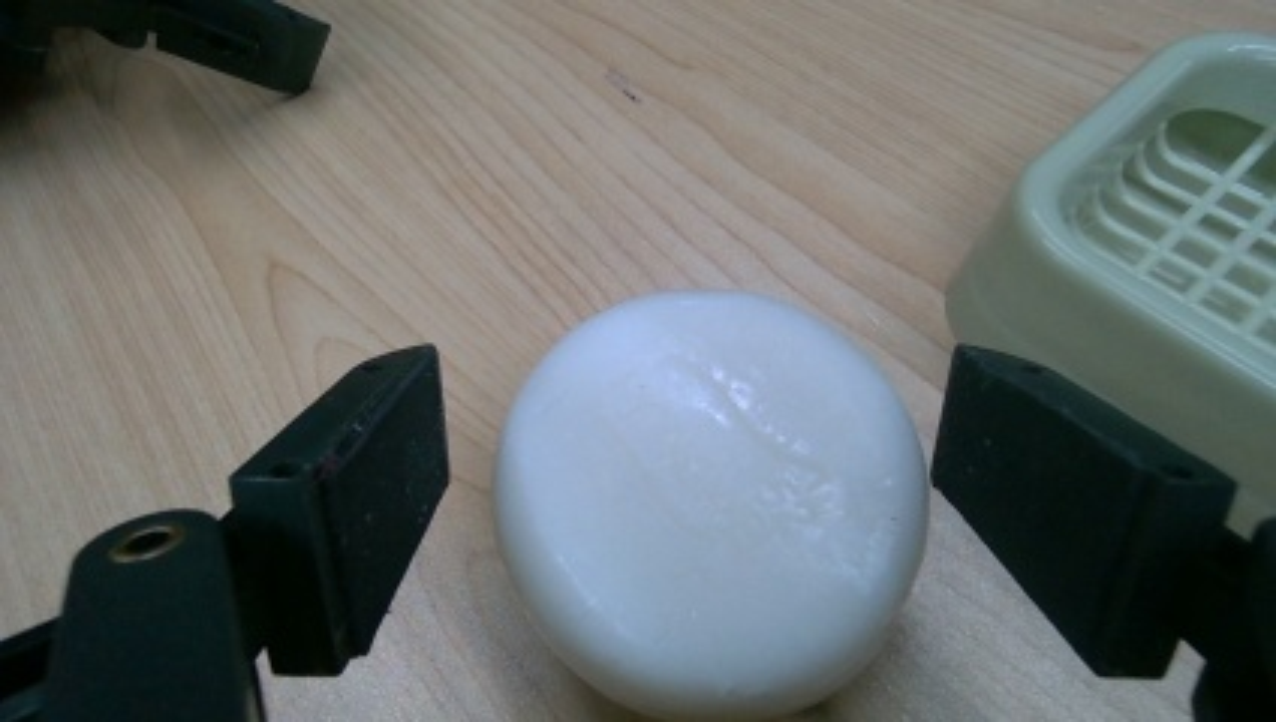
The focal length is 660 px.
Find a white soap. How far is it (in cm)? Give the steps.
Location: (711, 467)
Endpoints: (498, 505), (925, 505)
Span in pixels = 925 - 498 = 427 px
Physical span ~ 5.9 cm
Depth = focal length * physical span / span in pixels = 660 * 5.9 / 427 = 9.1 cm
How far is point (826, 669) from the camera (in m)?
0.082
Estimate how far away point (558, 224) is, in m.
0.166
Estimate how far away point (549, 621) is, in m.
0.086
